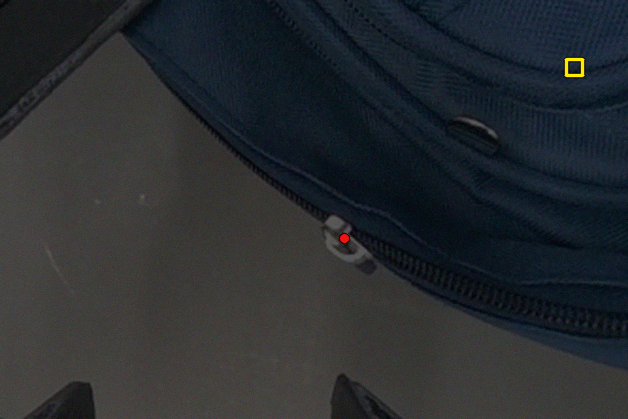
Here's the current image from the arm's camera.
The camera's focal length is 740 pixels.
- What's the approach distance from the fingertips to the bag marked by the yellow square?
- 47 mm from the fingertips.
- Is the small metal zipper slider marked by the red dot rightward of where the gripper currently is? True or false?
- True.
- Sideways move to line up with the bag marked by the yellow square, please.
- Looks like 71 mm to the right.
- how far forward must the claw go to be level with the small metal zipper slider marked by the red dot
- 47 mm or so.
